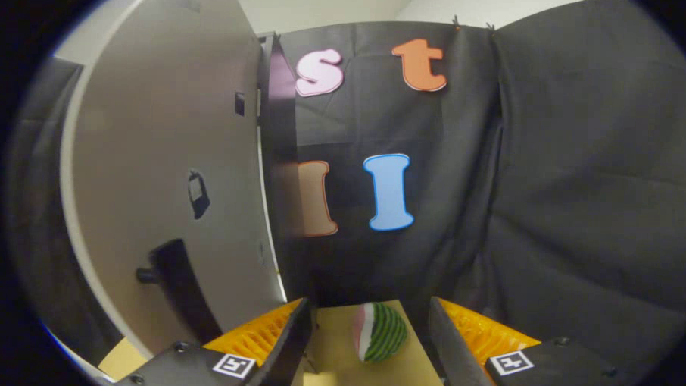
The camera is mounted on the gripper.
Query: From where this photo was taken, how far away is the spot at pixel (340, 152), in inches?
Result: Around 34.7 inches.
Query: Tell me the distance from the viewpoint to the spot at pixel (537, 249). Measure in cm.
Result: 57.5 centimeters.
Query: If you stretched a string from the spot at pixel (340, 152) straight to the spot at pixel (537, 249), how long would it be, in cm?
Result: About 77.1 centimeters, straight-line.
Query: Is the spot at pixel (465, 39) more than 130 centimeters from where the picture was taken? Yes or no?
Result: no
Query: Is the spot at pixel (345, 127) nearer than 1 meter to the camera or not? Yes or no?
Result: yes
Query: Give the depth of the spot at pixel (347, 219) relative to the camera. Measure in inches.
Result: Close to 36.0 inches.
